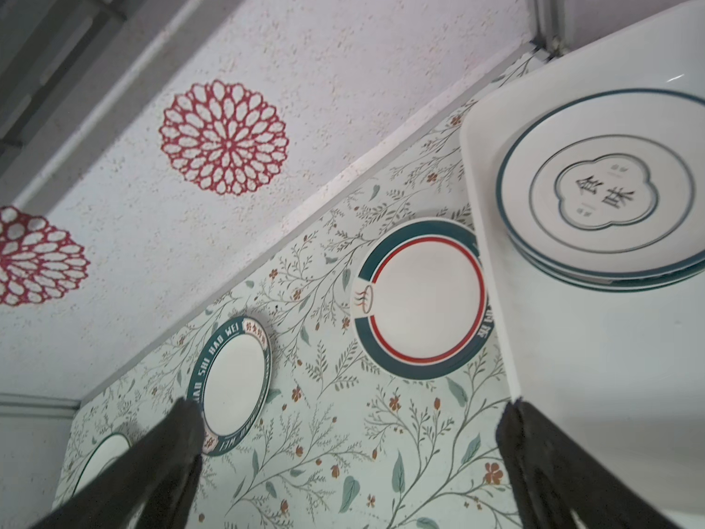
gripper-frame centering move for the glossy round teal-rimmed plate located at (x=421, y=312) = right: 2.9 inches / down: 5.7 inches
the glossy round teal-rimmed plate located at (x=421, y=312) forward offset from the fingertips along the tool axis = 9.3 inches
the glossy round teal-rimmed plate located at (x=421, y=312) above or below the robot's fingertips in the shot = above
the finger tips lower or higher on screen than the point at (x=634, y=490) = higher
